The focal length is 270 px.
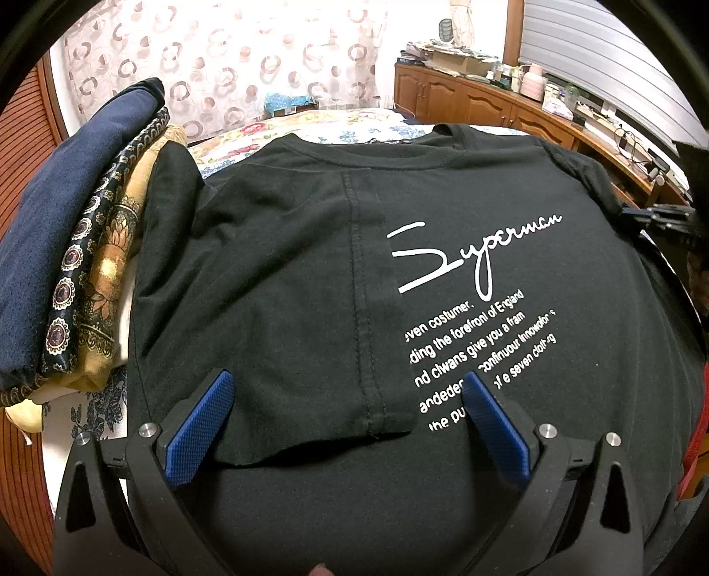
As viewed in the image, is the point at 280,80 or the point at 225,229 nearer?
the point at 225,229

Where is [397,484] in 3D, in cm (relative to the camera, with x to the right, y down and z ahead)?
(1.8, 6.8, 8.2)

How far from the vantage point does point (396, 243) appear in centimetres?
15.6

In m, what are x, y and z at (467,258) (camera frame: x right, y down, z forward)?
(0.071, -0.024, 0.151)

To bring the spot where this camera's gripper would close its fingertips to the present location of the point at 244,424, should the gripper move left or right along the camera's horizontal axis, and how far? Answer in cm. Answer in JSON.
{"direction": "left", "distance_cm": 3.9}

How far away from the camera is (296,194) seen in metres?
0.17

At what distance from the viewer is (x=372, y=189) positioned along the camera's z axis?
7.17 inches

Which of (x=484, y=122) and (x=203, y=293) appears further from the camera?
(x=484, y=122)

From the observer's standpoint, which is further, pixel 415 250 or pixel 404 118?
pixel 404 118

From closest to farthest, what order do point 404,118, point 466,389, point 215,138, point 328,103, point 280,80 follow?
point 466,389 < point 215,138 < point 404,118 < point 280,80 < point 328,103

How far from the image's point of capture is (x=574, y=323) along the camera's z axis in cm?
12.2

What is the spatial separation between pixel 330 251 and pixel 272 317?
4.9 cm

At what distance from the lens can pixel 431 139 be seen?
238mm

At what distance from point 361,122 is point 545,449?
1204mm

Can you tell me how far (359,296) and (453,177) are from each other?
0.15 meters

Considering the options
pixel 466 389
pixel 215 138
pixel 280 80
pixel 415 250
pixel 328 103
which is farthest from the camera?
pixel 328 103

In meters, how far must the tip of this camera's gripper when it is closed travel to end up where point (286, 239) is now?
0.08

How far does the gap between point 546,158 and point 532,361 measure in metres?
0.29

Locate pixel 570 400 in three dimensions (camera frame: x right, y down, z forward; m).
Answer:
(0.111, 0.050, 0.096)

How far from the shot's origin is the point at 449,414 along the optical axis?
9.8 centimetres

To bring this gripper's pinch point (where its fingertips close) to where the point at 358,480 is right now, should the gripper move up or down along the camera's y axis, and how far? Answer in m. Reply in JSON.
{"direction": "down", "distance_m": 0.031}

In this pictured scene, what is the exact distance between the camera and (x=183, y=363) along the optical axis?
10.6 cm

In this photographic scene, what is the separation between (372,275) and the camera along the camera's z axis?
139 mm

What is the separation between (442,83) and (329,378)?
5.862 ft

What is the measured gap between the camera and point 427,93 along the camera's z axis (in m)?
1.34

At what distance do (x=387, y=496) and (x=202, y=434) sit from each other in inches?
2.70

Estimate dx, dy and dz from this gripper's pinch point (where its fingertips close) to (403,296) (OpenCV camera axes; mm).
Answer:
(28, -36, 4)
